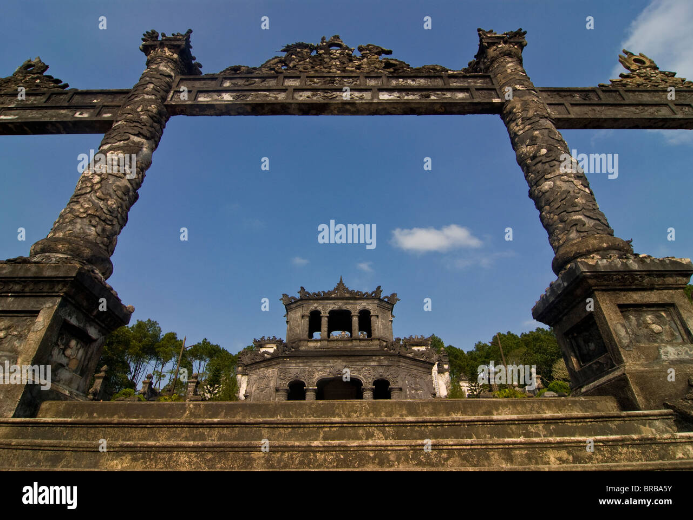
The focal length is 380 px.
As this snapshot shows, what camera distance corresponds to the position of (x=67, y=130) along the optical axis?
283 inches

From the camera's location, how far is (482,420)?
3.00 m

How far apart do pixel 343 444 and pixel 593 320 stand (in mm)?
2943

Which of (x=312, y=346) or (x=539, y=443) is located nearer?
(x=539, y=443)

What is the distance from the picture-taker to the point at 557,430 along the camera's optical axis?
9.84 ft

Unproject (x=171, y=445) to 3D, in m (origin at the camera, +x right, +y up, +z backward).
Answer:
(-1.28, -1.36, -2.78)

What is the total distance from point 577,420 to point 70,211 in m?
6.02

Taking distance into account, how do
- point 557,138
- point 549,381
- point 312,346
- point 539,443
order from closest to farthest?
1. point 539,443
2. point 557,138
3. point 312,346
4. point 549,381

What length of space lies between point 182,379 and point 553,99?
45.5m

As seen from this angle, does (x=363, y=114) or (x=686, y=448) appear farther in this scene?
(x=363, y=114)

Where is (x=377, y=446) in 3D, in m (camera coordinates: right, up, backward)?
(0.22, -1.34, -2.72)

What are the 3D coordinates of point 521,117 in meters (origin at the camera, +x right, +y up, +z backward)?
(2.98, 2.43, -6.43)

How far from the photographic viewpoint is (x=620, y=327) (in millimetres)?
3612

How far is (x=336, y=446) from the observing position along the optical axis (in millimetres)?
2726

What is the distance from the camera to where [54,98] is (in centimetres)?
748

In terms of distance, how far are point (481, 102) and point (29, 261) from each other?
730cm

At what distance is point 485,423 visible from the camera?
118 inches

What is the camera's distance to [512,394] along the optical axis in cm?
2097

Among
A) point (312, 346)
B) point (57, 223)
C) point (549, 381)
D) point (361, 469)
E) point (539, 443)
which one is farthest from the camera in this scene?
point (549, 381)

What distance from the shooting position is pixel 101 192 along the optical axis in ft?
16.9

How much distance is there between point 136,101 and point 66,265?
4.06 metres

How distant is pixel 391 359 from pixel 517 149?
12.6 m

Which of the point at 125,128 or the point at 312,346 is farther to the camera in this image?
the point at 312,346
